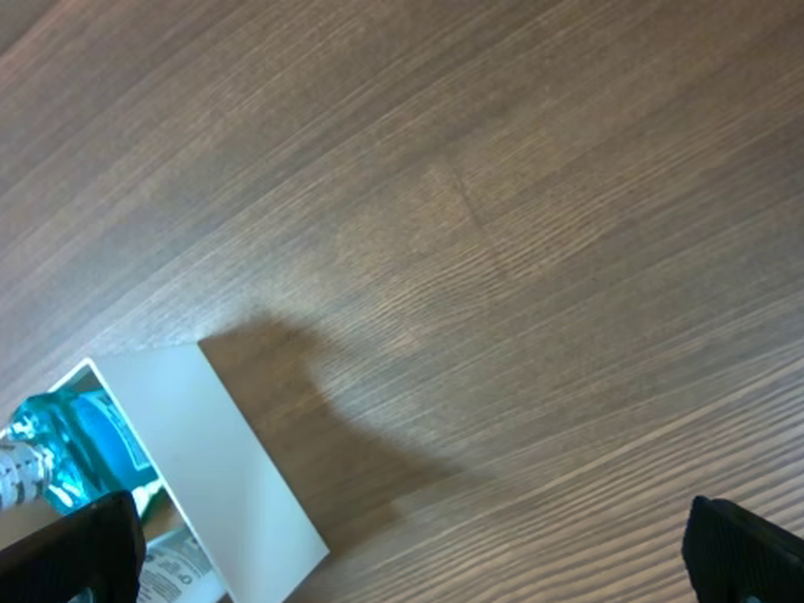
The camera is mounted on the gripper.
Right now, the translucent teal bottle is 11.3 inches from the gripper tips.
